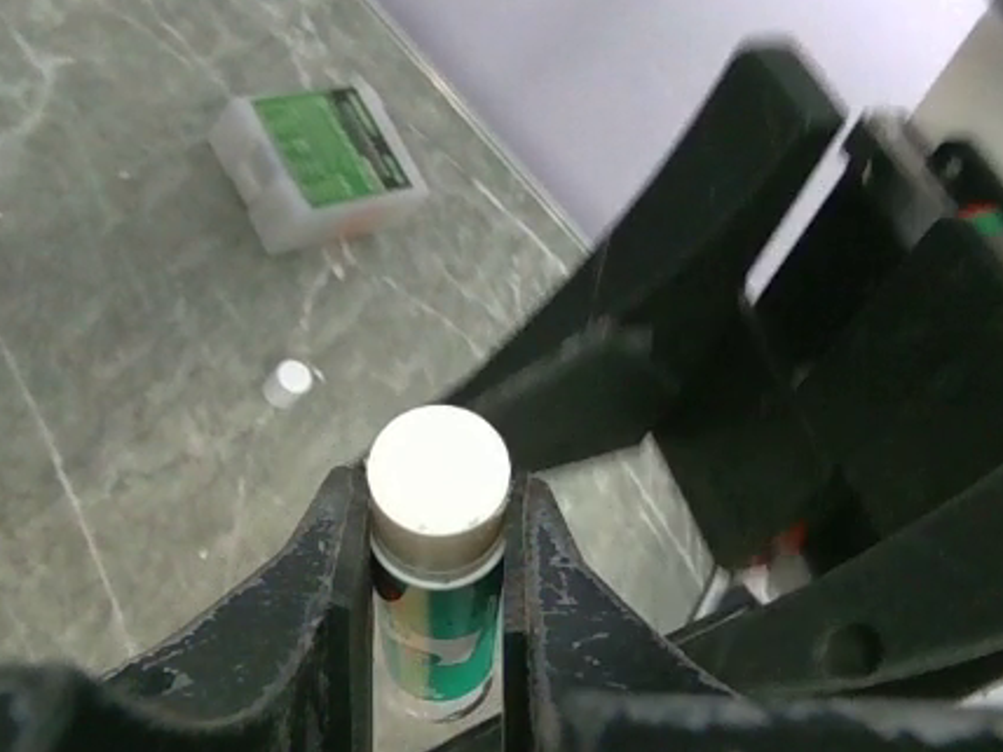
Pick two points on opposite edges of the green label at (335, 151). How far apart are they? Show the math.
True size ≈ 7.3 cm
Edge pixels: (303, 94), (362, 198)
Apparent size = sqrt((362 - 303)^2 + (198 - 94)^2) = 120 px
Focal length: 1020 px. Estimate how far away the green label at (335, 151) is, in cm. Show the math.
Depth = focal length * true size / apparent size = 1020 * 7.3 / 120 = 62.0 cm
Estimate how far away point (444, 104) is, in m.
0.751
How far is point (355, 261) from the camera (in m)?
0.633
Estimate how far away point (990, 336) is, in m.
0.151
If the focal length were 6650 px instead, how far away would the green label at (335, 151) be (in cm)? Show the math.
Depth = focal length * true size / apparent size = 6650 * 7.3 / 120 = 404.5 cm
